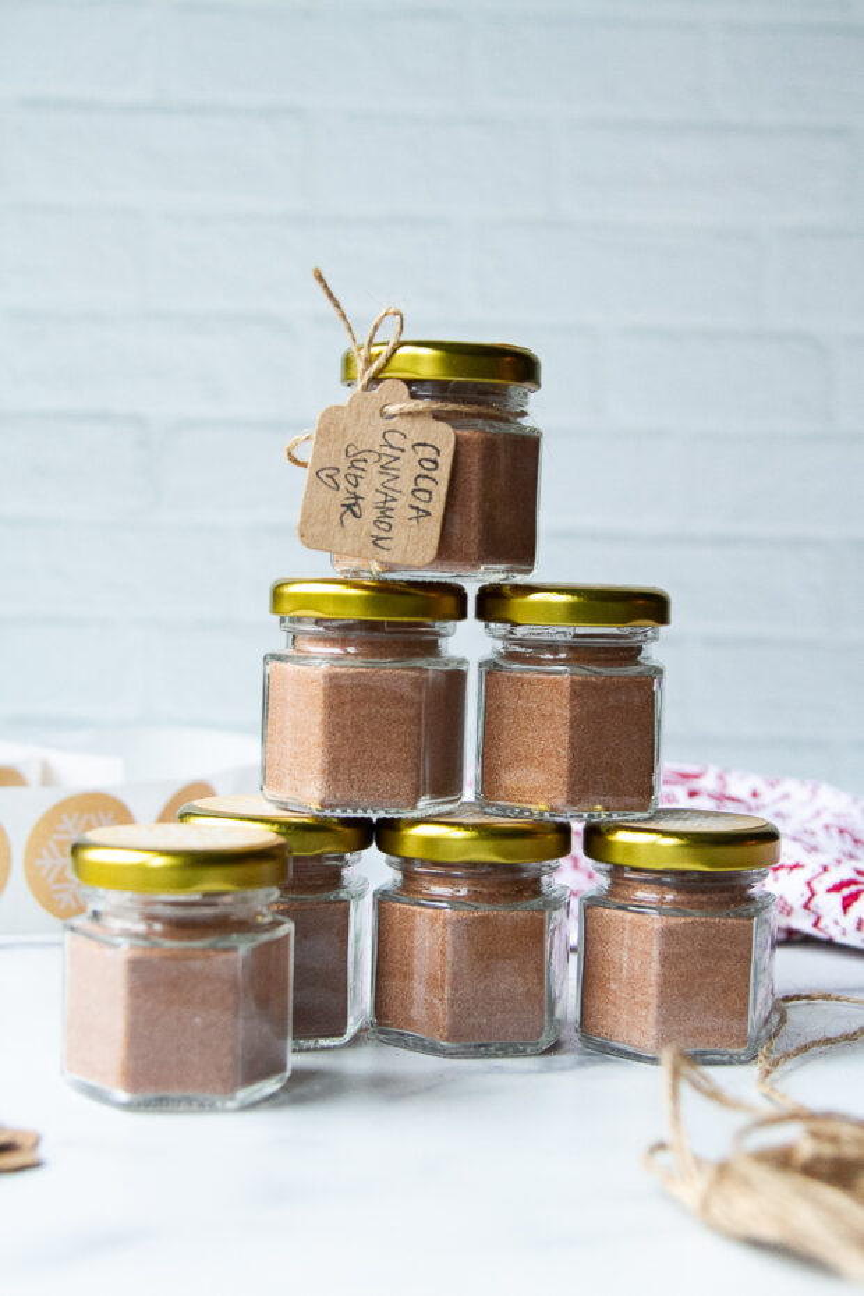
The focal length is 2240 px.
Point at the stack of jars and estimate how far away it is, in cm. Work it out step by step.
Position in the image: (526, 783)
Edge pixels: (347, 354), (592, 1045)
Size in the image = sqrt((592 - 347)**2 + (1045 - 354)**2) = 733 px
True size ~ 16.5 cm
Depth = focal length * true size / size in the image = 2240 * 16.5 / 733 = 50.4 cm
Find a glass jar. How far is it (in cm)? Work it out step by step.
Position in the image: (177, 966)
Edge pixels: (174, 1108), (180, 824)
Size in the image = sqrt((180 - 174)**2 + (1108 - 824)**2) = 284 px
True size ~ 5.7 cm
Depth = focal length * true size / size in the image = 2240 * 5.7 / 284 = 45.0 cm
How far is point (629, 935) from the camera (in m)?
0.498
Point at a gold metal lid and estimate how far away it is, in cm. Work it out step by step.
Position in the image: (180, 857)
Edge pixels: (71, 857), (289, 860)
Size in the image = sqrt((289 - 71)**2 + (860 - 857)**2) = 218 px
True size ~ 4.4 cm
Depth = focal length * true size / size in the image = 2240 * 4.4 / 218 = 45.2 cm
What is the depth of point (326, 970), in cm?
50.5
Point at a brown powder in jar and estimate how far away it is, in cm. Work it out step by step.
Position in the image: (177, 1017)
Edge pixels: (66, 1015), (289, 1017)
Size in the image = sqrt((289 - 66)**2 + (1017 - 1015)**2) = 223 px
True size ~ 4.5 cm
Depth = focal length * true size / size in the image = 2240 * 4.5 / 223 = 45.2 cm
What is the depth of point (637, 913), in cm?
49.6
